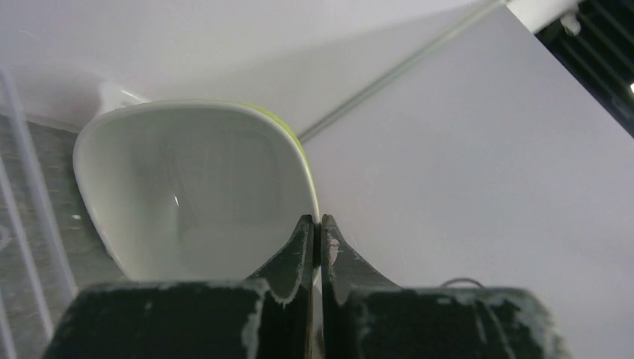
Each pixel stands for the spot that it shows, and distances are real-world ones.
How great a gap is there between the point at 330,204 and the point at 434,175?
1.050 ft

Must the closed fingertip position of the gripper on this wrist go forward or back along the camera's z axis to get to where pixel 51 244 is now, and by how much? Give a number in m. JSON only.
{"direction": "forward", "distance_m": 0.206}

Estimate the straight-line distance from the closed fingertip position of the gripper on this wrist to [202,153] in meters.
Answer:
0.063

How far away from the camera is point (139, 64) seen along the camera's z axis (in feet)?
1.591

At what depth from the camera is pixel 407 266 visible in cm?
93.8

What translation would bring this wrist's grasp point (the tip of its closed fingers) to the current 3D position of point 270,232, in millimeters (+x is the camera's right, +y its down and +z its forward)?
(-24, 8, 13)

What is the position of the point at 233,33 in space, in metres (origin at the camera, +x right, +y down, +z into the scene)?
(-0.148, -0.246, 0.537)

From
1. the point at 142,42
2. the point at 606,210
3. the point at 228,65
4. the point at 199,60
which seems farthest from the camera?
the point at 606,210

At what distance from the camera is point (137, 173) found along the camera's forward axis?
149mm

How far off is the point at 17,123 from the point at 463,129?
957 mm

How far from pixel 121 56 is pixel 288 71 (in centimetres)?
33.7

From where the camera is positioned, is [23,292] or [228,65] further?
[228,65]

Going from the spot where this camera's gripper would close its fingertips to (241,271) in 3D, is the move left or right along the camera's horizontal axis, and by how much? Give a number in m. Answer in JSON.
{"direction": "left", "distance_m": 0.038}

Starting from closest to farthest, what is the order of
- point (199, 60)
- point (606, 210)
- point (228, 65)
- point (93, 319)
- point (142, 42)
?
point (93, 319), point (142, 42), point (199, 60), point (228, 65), point (606, 210)

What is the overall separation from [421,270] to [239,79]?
0.703 metres

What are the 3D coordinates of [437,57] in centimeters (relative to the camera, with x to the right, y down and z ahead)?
(34.6, -36.7, 96.4)

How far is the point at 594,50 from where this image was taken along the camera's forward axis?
6.857 ft

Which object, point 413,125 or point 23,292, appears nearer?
point 23,292

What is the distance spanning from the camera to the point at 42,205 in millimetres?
374

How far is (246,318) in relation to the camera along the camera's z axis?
0.103 feet

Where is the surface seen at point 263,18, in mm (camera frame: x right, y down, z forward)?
(-100, -275, 545)

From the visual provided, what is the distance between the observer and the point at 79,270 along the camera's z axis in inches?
14.38

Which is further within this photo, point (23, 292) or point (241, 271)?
point (23, 292)

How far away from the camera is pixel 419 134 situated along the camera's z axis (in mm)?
963

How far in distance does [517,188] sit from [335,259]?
95.2cm

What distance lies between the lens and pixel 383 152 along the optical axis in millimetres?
985

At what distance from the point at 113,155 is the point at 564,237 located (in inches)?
40.20
